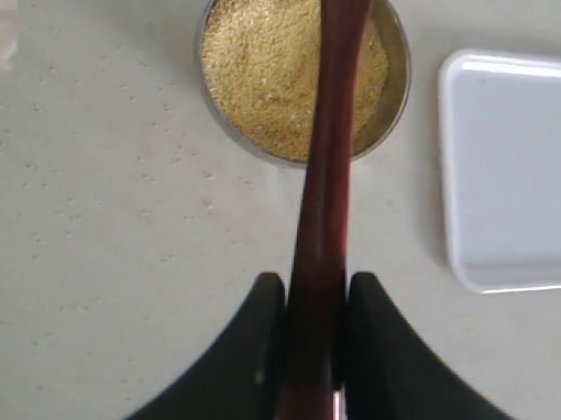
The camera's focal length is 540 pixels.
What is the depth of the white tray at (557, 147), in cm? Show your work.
Actual size ≈ 19.5 cm
Edges: (556, 59), (556, 287)
Size in the image = 287 − 59 = 228 px
Depth = focal length × actual size / size in the image = 540 × 19.5 / 228 = 46.2 cm
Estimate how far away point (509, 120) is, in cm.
46.1
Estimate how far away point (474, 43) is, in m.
0.458
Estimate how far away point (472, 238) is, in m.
0.437
